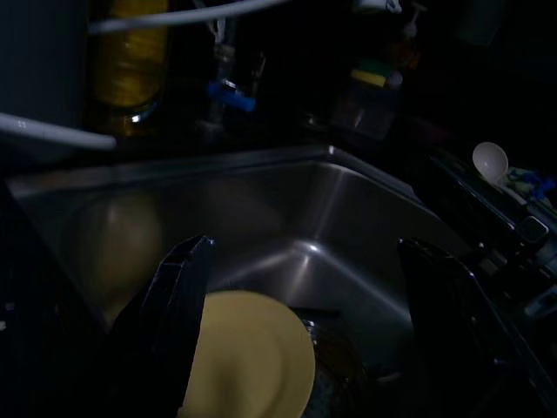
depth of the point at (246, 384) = 372 mm.
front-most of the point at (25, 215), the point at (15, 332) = The point at (15, 332).
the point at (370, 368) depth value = 491 mm.
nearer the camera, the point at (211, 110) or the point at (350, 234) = The point at (211, 110).
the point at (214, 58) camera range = 449 mm.
